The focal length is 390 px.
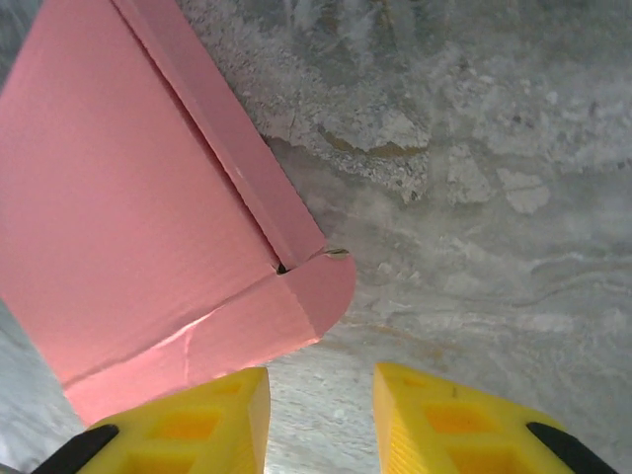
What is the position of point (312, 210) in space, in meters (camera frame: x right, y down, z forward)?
(-0.002, -0.011, 0.154)

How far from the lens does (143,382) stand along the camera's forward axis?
187 millimetres

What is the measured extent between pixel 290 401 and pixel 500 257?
0.127 meters

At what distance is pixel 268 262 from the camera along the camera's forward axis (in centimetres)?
12.4

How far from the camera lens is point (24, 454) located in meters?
0.397

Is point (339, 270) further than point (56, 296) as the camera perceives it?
No

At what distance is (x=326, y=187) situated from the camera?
148 mm

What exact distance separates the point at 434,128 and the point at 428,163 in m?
0.011

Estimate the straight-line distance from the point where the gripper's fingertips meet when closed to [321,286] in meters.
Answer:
0.039

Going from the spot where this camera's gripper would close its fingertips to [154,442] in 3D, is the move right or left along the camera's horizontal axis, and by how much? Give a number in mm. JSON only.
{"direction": "left", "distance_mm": 27}

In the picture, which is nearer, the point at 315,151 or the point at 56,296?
the point at 315,151

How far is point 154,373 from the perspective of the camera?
17.9cm

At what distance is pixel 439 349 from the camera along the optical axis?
0.150 metres

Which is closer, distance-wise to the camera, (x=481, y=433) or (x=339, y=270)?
(x=481, y=433)

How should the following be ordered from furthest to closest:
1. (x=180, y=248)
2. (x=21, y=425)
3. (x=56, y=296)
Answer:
1. (x=21, y=425)
2. (x=56, y=296)
3. (x=180, y=248)

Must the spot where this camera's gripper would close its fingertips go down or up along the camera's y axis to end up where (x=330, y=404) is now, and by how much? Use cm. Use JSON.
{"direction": "down", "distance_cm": 4.5}

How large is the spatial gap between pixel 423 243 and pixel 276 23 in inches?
3.70

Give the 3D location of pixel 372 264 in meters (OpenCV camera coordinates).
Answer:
(0.022, 0.010, 0.151)

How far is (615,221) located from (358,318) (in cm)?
9.4

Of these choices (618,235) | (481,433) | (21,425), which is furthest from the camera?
(21,425)

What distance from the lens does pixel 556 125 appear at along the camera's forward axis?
11.0 cm

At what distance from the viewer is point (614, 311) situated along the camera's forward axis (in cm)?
12.0

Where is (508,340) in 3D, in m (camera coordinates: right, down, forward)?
(0.069, 0.037, 0.138)

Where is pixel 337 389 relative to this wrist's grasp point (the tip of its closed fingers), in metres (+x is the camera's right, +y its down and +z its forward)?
(0.008, 0.036, 0.087)

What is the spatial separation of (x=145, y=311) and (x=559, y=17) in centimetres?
17.8

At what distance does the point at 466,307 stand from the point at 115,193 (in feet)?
0.457

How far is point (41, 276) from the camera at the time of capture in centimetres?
19.8
